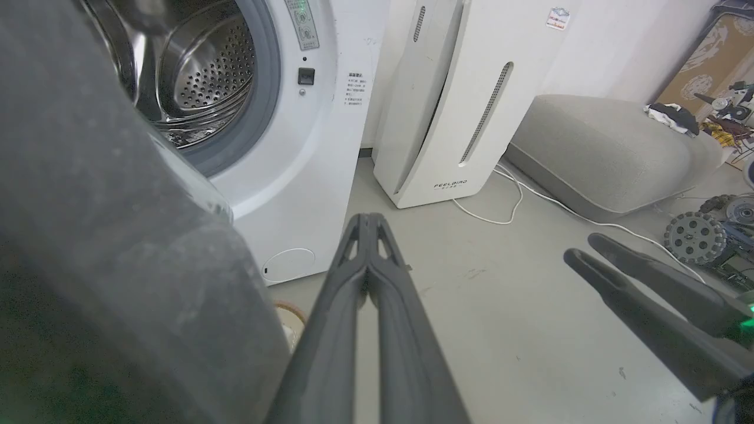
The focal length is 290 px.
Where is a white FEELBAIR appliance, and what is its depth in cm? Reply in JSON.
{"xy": [483, 43], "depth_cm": 62.6}
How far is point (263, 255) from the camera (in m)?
0.57
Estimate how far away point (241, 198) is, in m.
0.47
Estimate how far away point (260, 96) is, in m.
0.39
